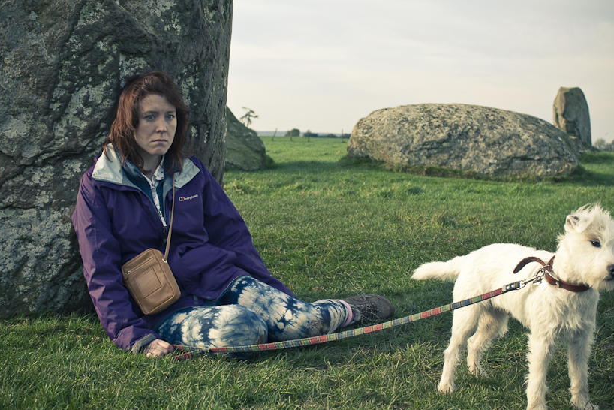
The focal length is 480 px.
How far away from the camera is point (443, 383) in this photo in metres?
3.21

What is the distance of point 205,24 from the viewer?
4.71 m

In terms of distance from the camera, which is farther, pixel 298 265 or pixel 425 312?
pixel 298 265

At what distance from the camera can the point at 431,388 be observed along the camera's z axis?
325 cm

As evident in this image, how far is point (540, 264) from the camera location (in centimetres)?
296

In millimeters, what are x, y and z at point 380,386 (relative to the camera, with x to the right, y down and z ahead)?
(499, 1235, 3244)

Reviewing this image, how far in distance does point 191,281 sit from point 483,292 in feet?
7.25

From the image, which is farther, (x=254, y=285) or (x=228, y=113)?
(x=228, y=113)

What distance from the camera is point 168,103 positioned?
3759 mm

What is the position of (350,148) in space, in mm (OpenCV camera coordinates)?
(1486, -1945, 16342)

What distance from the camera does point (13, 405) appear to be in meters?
2.82

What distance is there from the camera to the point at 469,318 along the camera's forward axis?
3.15 meters

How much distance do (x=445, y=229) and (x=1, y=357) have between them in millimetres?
6138

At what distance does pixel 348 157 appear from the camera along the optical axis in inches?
648

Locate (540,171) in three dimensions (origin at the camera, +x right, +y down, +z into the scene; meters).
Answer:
(6.59, -0.94, 13.35)

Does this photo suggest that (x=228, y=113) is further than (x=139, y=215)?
Yes

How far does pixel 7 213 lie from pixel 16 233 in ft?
0.60

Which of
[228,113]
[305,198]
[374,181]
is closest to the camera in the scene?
[305,198]

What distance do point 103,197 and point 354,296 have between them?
2.53 metres

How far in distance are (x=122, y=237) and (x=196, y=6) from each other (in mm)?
2350

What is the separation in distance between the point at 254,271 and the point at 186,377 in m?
1.15

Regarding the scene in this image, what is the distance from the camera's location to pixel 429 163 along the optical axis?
14220 millimetres

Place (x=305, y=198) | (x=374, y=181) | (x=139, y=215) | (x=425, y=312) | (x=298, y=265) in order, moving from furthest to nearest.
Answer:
(x=374, y=181) → (x=305, y=198) → (x=298, y=265) → (x=139, y=215) → (x=425, y=312)
